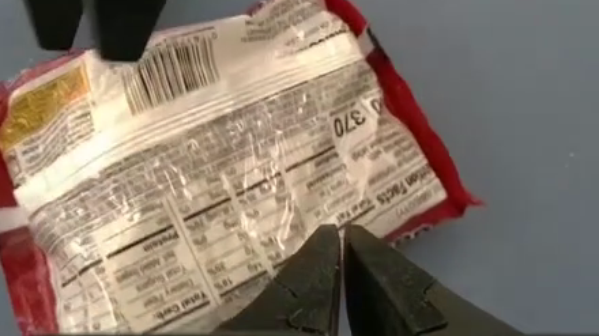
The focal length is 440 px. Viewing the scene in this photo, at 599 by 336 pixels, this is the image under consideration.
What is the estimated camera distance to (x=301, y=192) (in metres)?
0.133

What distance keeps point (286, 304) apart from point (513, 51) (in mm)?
172

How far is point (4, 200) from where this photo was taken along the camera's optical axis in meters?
0.133

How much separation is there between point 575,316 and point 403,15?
0.454ft

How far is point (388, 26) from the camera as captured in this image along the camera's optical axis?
7.81 inches

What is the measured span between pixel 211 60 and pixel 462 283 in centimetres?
11.1

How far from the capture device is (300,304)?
66mm

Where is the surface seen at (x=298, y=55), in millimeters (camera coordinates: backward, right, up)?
(-142, 0, 36)

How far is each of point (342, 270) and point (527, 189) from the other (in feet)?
0.340

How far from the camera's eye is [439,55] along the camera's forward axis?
191mm

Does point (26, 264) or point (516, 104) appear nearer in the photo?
point (26, 264)

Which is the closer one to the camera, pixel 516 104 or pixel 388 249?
pixel 388 249

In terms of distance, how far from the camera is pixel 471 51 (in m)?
0.191

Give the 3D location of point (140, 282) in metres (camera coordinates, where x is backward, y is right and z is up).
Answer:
(-0.121, -0.044, -0.031)

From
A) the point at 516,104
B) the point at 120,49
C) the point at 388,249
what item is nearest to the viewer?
the point at 388,249

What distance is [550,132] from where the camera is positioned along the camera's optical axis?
17.3cm

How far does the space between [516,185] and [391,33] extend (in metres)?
0.085

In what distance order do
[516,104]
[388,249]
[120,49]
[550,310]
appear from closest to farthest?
[388,249]
[120,49]
[550,310]
[516,104]

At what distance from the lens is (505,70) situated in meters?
0.186

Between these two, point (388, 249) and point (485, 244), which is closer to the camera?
point (388, 249)

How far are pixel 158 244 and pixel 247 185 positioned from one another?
0.098 ft

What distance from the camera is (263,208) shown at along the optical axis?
131 mm

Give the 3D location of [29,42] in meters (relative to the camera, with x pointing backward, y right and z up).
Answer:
(-0.202, -0.125, 0.058)
